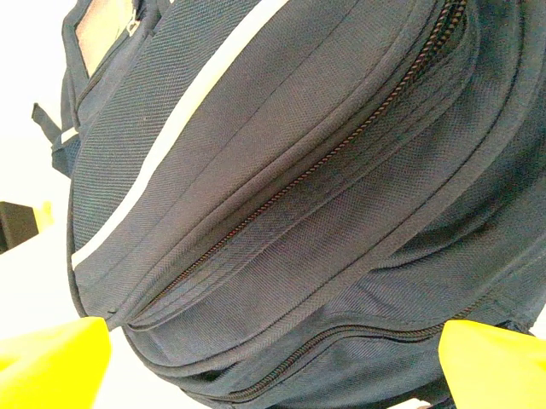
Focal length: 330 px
Prompt: Which direction should the gripper move sideways to line up with the long zipper @ (324,162)?
Response: right

Prompt: Would a straight-line move of 1 inch from the gripper's fingertips be too short to reach the black backpack @ (299,170)? Write 1 for yes and 0 for no.
Response: 1

Prompt: robot gripper, avoid the long zipper @ (324,162): which vertical image direction?
Response: down

